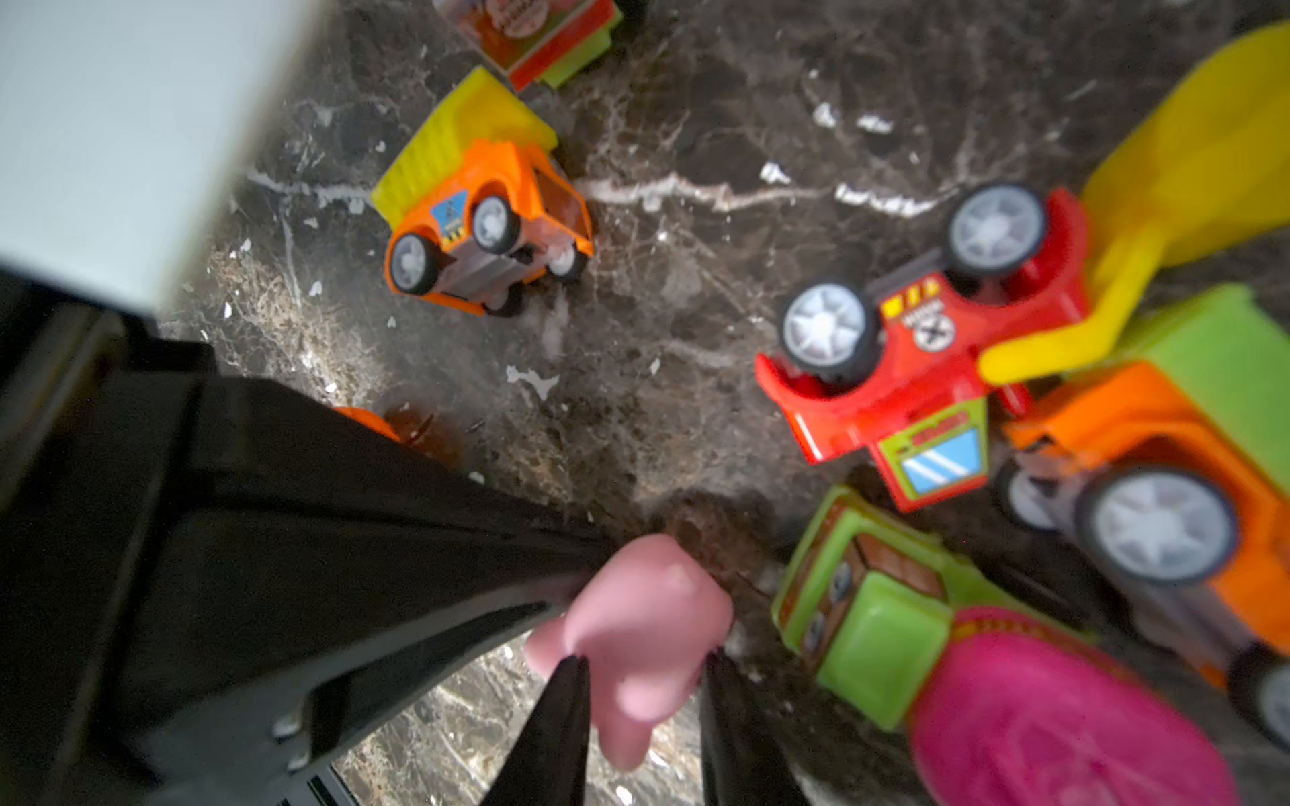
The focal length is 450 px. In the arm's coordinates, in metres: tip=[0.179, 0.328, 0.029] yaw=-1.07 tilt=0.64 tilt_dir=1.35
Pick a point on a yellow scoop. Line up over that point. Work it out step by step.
Yellow scoop: at (1144, 208)
Going straight down, the gripper lands at: (640, 671)
Offset right in the image ≈ 0.069 m
Offset up in the image ≈ 0.076 m
Image right, in the arm's axes = (cos(yaw), sin(yaw)) = (cos(-1.07), sin(-1.07)) = (0.480, -0.877)
Image up, in the arm's axes = (-sin(yaw), cos(yaw)) = (0.877, 0.480)
Move = offset right * image right + offset up * image up = 0.069 * (0.480, -0.877) + 0.076 * (0.877, 0.480) = (0.100, -0.024) m
Target = tip + move = (0.179, 0.328) + (0.100, -0.024) = (0.279, 0.304) m
Distance to move = sqrt(0.100^2 + (-0.024)^2) = 0.103 m
Lined up already (within 0.02 m)? 0.103 >= 0.02, so no
